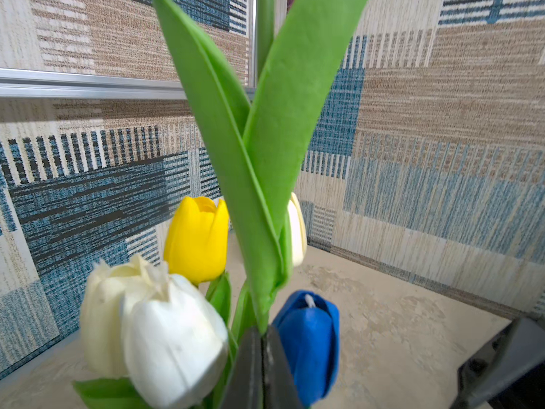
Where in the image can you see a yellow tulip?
(197, 239)

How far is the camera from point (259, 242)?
8.0 centimetres

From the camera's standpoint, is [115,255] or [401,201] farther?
[401,201]

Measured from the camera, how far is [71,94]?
310 millimetres

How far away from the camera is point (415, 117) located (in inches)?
21.51

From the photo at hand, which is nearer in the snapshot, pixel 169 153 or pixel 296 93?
pixel 296 93

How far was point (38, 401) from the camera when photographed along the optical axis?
1.048ft

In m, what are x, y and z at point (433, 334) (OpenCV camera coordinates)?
(0.297, 0.225, 0.474)

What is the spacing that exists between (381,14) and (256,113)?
0.616 metres

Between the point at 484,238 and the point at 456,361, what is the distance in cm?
26.2

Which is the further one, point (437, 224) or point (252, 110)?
point (437, 224)

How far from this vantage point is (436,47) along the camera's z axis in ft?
1.618

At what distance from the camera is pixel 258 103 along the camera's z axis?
0.068 metres

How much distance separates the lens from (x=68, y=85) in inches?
12.32

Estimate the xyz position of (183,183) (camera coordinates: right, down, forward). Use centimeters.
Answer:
(-22.2, -5.0, 59.2)

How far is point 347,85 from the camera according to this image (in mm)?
596

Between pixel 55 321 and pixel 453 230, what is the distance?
81.7cm

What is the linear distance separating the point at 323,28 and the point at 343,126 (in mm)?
610
